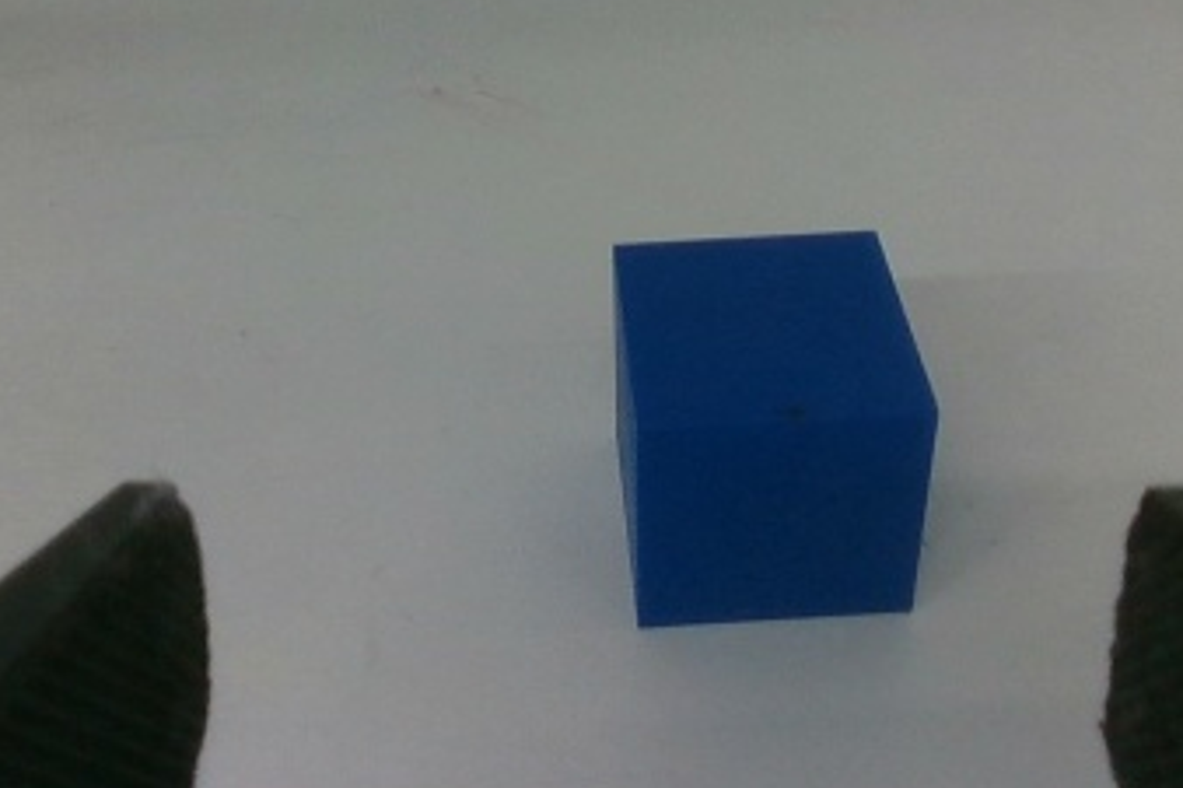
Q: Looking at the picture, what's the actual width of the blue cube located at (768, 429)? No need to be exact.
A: 5 cm
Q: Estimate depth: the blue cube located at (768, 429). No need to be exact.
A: 26 cm
